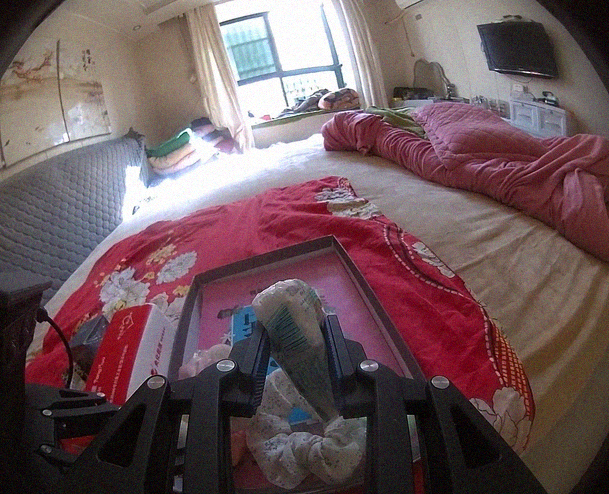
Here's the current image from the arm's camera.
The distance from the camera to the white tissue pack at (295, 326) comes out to 10 centimeters.
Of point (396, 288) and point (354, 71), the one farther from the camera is point (354, 71).
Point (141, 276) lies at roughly 46 centimeters from the camera.
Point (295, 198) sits 59 centimeters from the camera.
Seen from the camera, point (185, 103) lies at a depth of 208 centimeters.
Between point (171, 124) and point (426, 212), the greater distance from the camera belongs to point (171, 124).
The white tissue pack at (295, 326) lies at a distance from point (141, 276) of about 51 centimeters.
